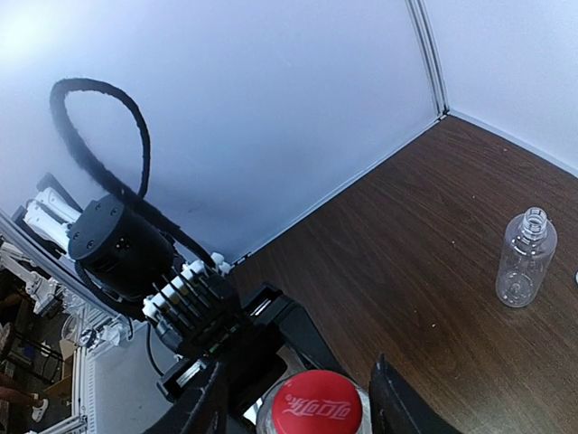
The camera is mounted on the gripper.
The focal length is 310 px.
Which lies at the greater depth: pixel (346, 388) or pixel (259, 204)?
Answer:
Pixel (259, 204)
When you look at this photo, can you tell me which of the two, pixel (378, 295) or pixel (192, 345), is positioned farther away from the camera that took it?
Answer:
Pixel (378, 295)
Does pixel (50, 57) or pixel (101, 190) sit farther from the camera?
Answer:
Pixel (101, 190)
In this picture, how far from the camera is pixel (515, 184)?
Answer:
Around 479 millimeters
Give the 3D distance separating pixel (192, 345) and pixel (378, 295).
Answer:
Around 411 millimeters
What's the straight distance from pixel (515, 184) over to pixel (50, 57)?
Answer:
Around 870 millimeters
